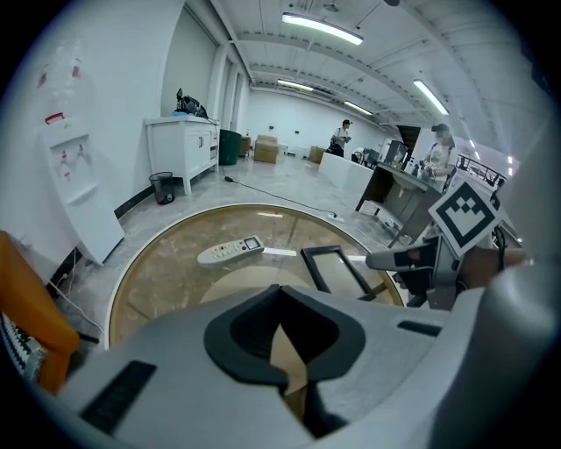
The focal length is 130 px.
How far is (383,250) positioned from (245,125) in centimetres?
594.1

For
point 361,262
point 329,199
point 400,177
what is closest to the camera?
point 361,262

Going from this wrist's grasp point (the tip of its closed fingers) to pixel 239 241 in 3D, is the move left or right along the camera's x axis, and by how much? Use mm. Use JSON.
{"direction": "left", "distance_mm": 87}

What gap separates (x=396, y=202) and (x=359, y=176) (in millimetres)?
1143

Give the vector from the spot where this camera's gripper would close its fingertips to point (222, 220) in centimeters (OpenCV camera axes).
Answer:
(-17.1, -5.5, 25.4)

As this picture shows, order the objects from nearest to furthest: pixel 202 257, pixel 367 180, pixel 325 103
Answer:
pixel 202 257, pixel 367 180, pixel 325 103

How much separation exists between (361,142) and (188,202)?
690.2 centimetres

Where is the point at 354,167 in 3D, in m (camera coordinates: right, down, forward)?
(1.460, -1.047, 2.260)

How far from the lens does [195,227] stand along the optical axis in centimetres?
31.3

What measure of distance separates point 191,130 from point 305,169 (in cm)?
289.8

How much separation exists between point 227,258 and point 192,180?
1.88 meters

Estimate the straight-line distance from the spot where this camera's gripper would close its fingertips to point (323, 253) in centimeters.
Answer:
21.3

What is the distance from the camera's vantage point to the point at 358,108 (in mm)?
3599

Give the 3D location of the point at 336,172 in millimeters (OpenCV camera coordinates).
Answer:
(1268, -1085, 2713)

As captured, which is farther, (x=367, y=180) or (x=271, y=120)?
(x=271, y=120)

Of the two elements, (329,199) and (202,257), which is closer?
(202,257)

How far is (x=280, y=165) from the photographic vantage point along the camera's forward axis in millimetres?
3234

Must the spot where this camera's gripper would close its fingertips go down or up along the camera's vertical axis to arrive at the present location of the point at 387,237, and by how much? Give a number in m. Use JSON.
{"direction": "down", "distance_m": 0.140}

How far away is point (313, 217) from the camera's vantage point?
1.497 ft

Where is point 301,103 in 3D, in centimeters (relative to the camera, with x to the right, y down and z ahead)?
(92.5, -474.5, 424.5)

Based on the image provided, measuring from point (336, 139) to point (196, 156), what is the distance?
3.60 meters

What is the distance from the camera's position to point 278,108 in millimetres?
4350

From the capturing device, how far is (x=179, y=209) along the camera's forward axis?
1.04m

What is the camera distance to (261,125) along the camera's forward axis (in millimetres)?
4713

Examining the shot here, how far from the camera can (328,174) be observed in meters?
3.04

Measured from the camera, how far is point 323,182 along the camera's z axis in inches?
104.25

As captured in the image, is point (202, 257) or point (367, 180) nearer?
point (202, 257)
